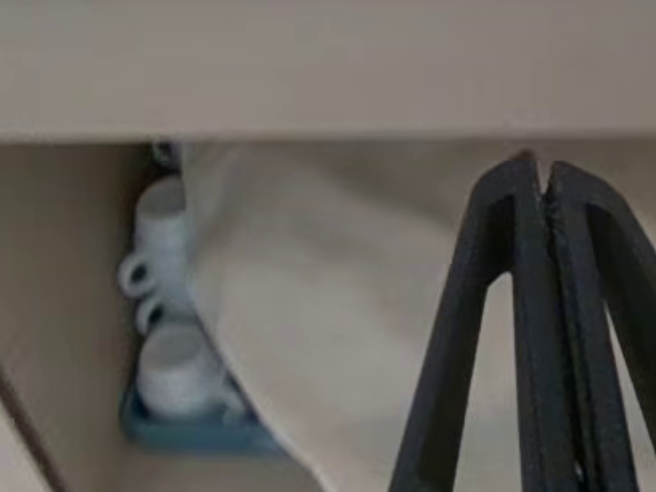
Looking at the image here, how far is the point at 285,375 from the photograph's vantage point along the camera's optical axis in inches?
30.86

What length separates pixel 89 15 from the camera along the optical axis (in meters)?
0.49

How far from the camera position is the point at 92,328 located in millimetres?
825

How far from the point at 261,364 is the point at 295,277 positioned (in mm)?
69

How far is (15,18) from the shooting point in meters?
0.50

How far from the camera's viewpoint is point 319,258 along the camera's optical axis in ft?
2.55

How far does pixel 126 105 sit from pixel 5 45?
61mm

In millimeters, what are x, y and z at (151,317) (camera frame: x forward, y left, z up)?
(890, 143, -58)

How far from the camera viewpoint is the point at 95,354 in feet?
2.73

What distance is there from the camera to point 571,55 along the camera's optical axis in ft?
1.52

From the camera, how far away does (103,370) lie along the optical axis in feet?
2.77

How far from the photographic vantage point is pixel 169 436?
34.14 inches

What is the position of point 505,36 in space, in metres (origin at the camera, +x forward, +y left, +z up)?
(0.463, -0.080, 0.095)

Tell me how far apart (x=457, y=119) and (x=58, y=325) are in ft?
1.28

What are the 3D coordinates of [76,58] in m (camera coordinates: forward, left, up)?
(0.513, 0.118, 0.089)
